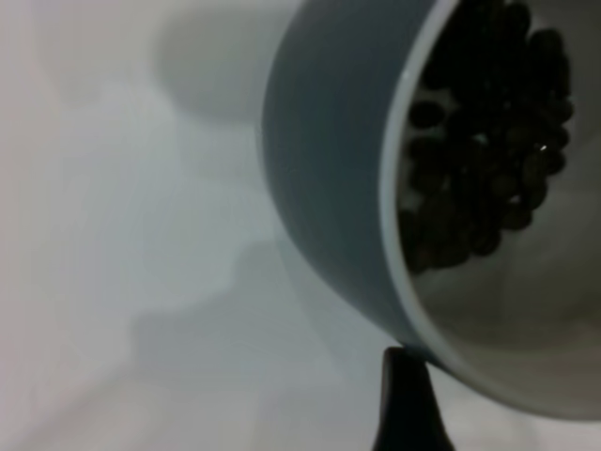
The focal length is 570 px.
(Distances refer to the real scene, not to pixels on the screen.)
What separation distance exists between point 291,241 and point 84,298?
0.190 feet

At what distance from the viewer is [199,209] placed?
0.504 ft

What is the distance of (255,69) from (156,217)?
47mm

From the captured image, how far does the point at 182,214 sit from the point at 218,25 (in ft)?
0.161

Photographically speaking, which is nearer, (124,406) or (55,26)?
(55,26)

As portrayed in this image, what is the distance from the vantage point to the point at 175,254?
0.156 meters

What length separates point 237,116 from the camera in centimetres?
14.9

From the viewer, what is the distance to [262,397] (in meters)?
0.170

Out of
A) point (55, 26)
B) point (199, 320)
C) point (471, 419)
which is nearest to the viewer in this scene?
point (55, 26)

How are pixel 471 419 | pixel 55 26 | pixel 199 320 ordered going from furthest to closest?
pixel 471 419 > pixel 199 320 > pixel 55 26

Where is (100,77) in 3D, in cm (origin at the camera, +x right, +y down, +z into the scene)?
(-4.8, -3.8, 14.2)

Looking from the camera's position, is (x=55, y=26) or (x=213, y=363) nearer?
(x=55, y=26)

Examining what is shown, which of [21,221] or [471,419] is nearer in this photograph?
[21,221]

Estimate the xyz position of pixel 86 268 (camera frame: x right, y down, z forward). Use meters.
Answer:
(-0.055, 0.010, 0.153)

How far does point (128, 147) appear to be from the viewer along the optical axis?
0.482ft

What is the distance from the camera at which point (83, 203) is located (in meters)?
0.149

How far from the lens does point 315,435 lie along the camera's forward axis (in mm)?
176

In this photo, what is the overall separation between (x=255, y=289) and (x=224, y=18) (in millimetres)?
72

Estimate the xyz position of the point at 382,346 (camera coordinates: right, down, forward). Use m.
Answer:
(0.027, 0.036, 0.175)

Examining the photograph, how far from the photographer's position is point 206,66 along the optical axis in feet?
0.475

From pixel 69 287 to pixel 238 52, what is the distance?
76mm

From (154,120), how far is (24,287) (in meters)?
0.056

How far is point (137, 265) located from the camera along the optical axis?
0.155m
